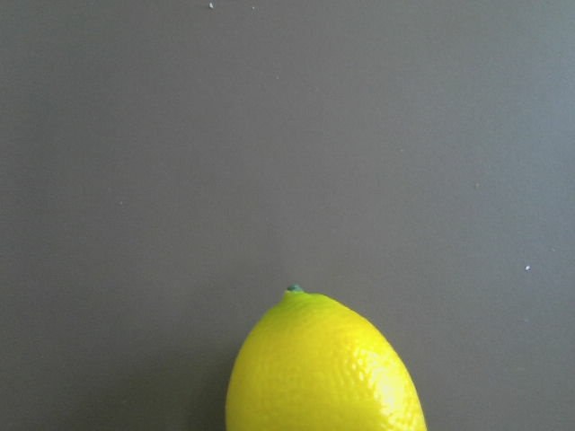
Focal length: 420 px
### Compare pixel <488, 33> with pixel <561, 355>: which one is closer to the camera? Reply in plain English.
Pixel <561, 355>.

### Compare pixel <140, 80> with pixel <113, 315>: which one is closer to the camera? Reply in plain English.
Pixel <113, 315>.

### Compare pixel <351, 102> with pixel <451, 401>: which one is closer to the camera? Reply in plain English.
Pixel <451, 401>.

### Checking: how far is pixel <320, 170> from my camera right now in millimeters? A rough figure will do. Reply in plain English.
Pixel <320, 170> sits about 202 millimetres away.

